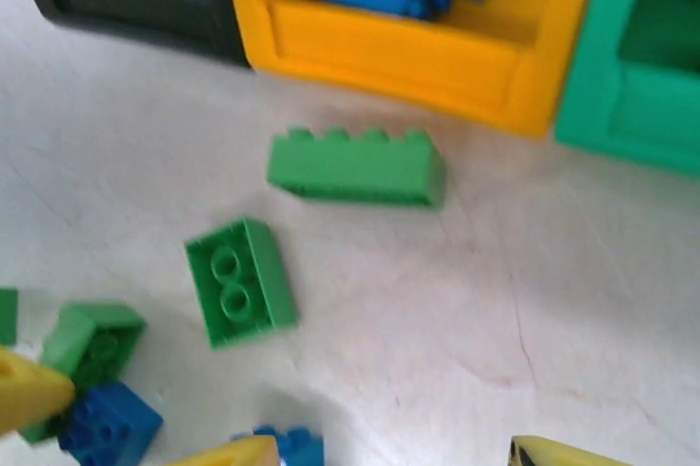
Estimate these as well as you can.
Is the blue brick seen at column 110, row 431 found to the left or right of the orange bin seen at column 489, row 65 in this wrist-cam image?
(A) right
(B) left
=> (B)
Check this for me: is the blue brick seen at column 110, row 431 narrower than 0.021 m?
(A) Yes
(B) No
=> (B)
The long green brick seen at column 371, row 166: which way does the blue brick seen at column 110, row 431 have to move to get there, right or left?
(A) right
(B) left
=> (A)
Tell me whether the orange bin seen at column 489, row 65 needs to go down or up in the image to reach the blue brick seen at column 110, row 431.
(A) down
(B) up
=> (A)
